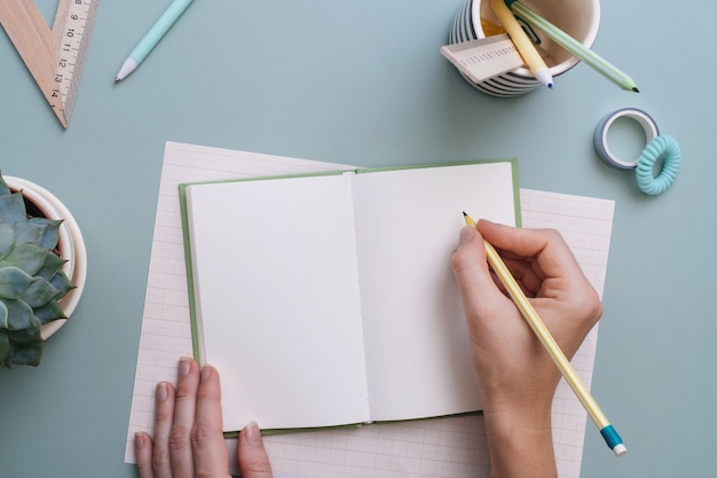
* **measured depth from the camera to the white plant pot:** 522 millimetres
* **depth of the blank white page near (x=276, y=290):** 572 millimetres
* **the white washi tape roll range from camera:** 584 millimetres
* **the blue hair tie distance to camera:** 590 millimetres
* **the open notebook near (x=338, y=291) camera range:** 574 millimetres
